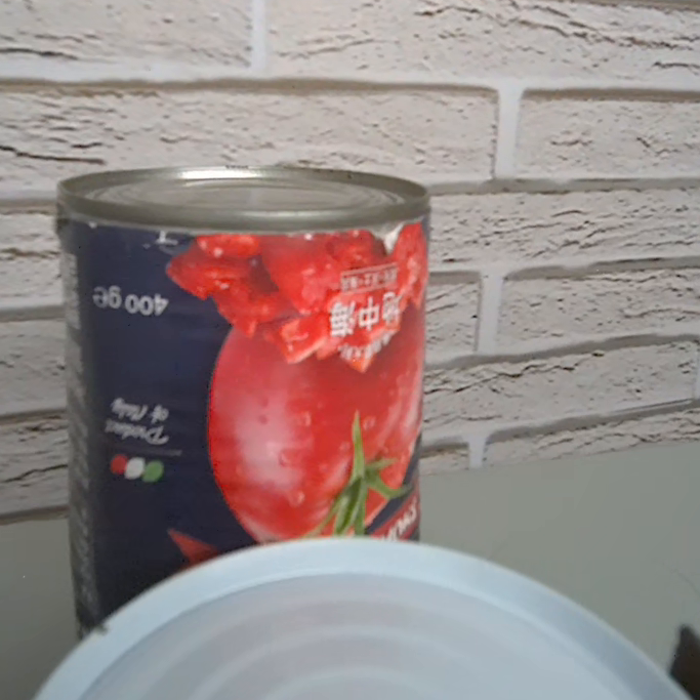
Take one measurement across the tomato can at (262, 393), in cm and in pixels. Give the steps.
Physical span ≈ 6.5 cm
Edge pixels: (67, 401), (421, 387)
Span in pixels = √((421 − 67)² + (401 − 387)²) = 354 px
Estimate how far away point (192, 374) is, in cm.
11.1
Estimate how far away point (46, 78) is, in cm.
29.2
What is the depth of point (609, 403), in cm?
44.1
